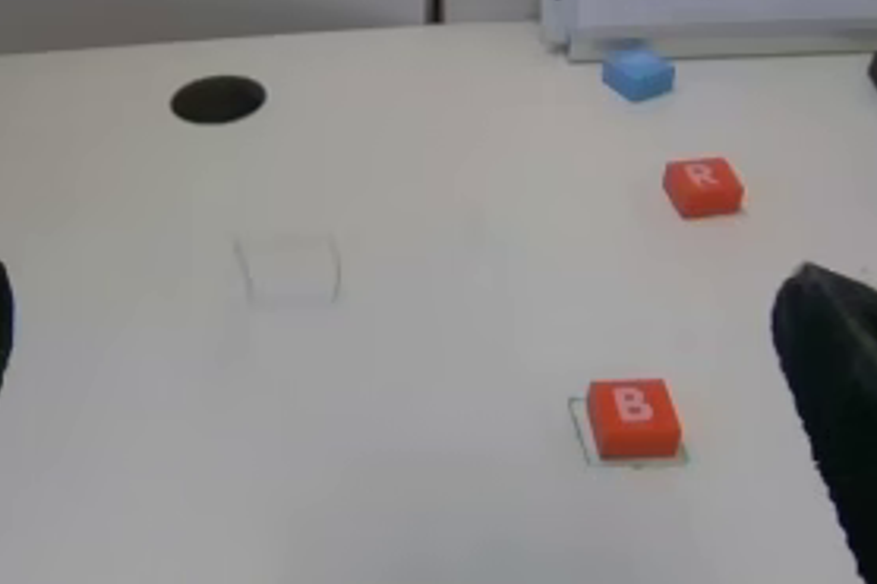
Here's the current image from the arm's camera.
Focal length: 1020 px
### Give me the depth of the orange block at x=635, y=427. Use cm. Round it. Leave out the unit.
39

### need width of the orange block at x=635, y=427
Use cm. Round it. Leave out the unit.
3

